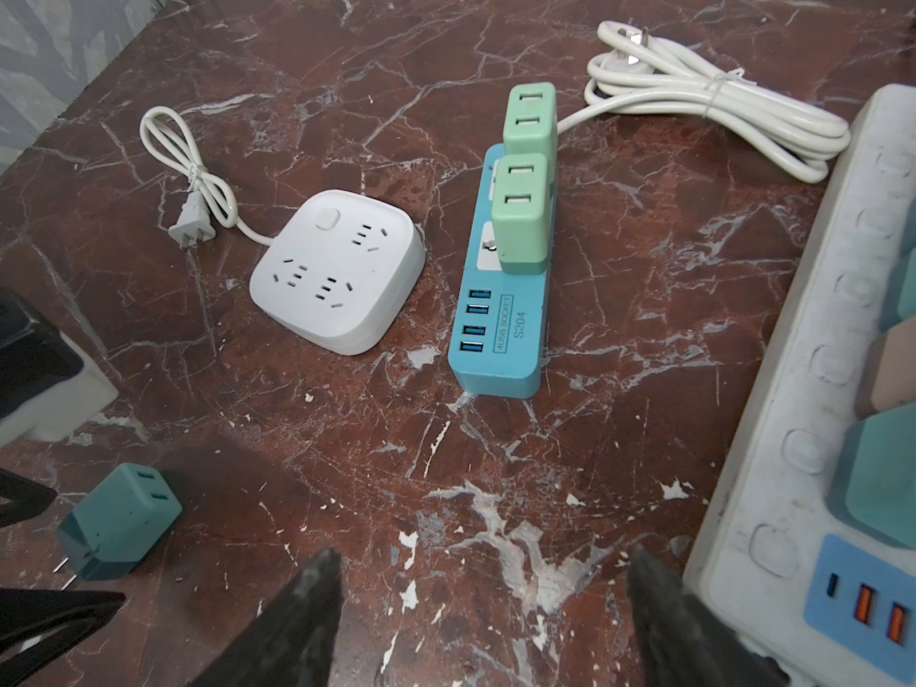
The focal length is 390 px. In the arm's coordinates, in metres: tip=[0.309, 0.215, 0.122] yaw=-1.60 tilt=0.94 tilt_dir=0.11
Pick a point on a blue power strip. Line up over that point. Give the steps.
Blue power strip: at (504, 322)
Spot straight below the gripper: (517, 559)
Error right in the picture ≈ 0.001 m
Error up in the picture ≈ 0.110 m
Picture right, in the arm's axes = (cos(yaw), sin(yaw)) = (cos(-1.60), sin(-1.60)) = (-0.029, -1.000)
Picture up, in the arm's axes = (-sin(yaw), cos(yaw)) = (1.000, -0.029)
Move = error right * picture right + error up * picture up = 0.001 * (-0.029, -1.000) + 0.110 * (1.000, -0.029) = (0.110, -0.004) m
New position = tip + move = (0.309, 0.215) + (0.110, -0.004) = (0.419, 0.211) m
Distance to move = sqrt(0.110^2 + (-0.004)^2) = 0.110 m
Lined up before the move (within 0.02 m)? 0.110 >= 0.02, so no
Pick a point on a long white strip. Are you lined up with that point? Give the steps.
Long white strip: at (808, 369)
Spot straight below the gripper: (517, 559)
Error right in the picture ≈ 0.140 m
Error up in the picture ≈ 0.073 m
Picture right, in the arm's axes = (cos(yaw), sin(yaw)) = (cos(-1.60), sin(-1.60)) = (-0.029, -1.000)
Picture up, in the arm's axes = (-sin(yaw), cos(yaw)) = (1.000, -0.029)
Move = error right * picture right + error up * picture up = 0.140 * (-0.029, -1.000) + 0.073 * (1.000, -0.029) = (0.069, -0.142) m
New position = tip + move = (0.309, 0.215) + (0.069, -0.142) = (0.378, 0.073) m
Distance to move = sqrt(0.069^2 + (-0.142)^2) = 0.158 m
Lined up (within 0.02 m)? 0.158 >= 0.02, so no
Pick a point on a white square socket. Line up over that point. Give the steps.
White square socket: at (336, 271)
Spot straight below the gripper: (517, 559)
Error right in the picture ≈ -0.106 m
Error up in the picture ≈ 0.155 m
Picture right, in the arm's axes = (cos(yaw), sin(yaw)) = (cos(-1.60), sin(-1.60)) = (-0.029, -1.000)
Picture up, in the arm's axes = (-sin(yaw), cos(yaw)) = (1.000, -0.029)
Move = error right * picture right + error up * picture up = -0.106 * (-0.029, -1.000) + 0.155 * (1.000, -0.029) = (0.158, 0.102) m
New position = tip + move = (0.309, 0.215) + (0.158, 0.102) = (0.467, 0.317) m
Distance to move = sqrt(0.158^2 + 0.102^2) = 0.188 m
Lined up before the move (within 0.02 m)? 0.188 >= 0.02, so no
